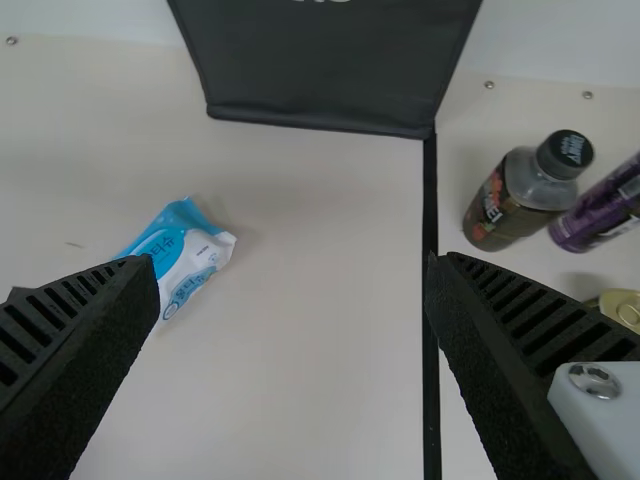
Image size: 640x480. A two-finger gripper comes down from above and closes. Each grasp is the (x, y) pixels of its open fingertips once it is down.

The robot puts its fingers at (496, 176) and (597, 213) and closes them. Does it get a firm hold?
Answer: No

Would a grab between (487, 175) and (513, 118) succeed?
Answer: No

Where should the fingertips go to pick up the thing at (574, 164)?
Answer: [[501, 151], [601, 182]]

